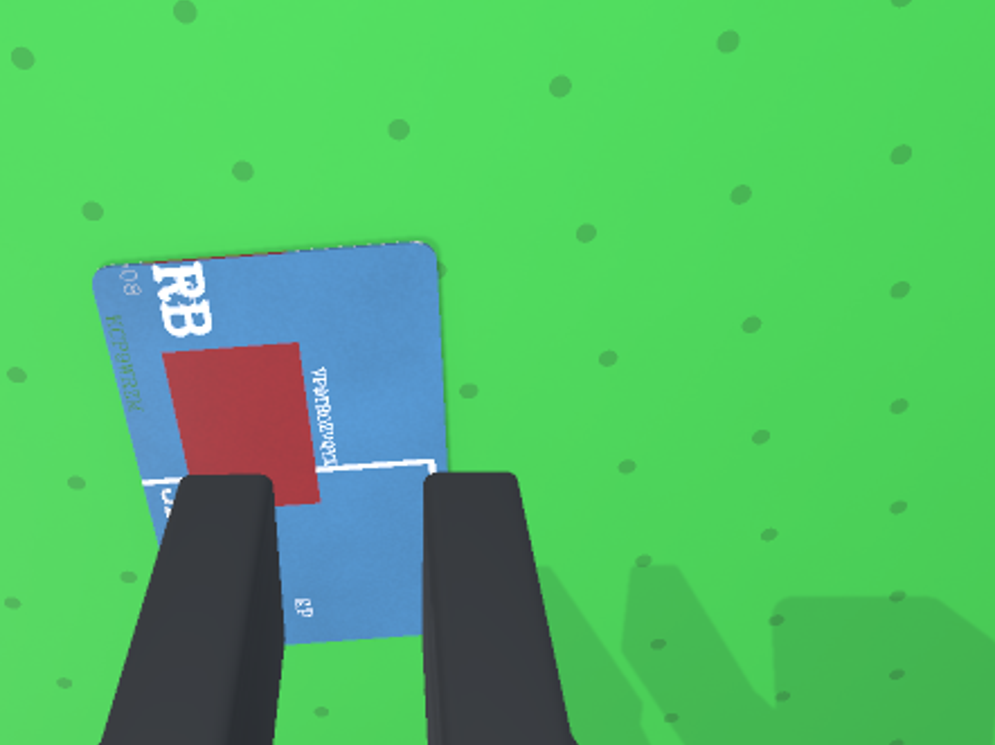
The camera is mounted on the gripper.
In which direction and by how much should the end effector translate sideways to align with the card at pixel x=296, y=410? Round it.

Maybe 1 centimetre left.

Determine whether the surface at x=989, y=516 is positioned to the right of the gripper in the frame. True or false?

true

Does the TCP fall short of the surface at x=989, y=516 after 10 centimetres along its heading? True or false?

false

How far forward, along the gripper's axis, is the card at pixel x=296, y=410 from the tips of the jaws? Round it.

Roughly 7 centimetres.

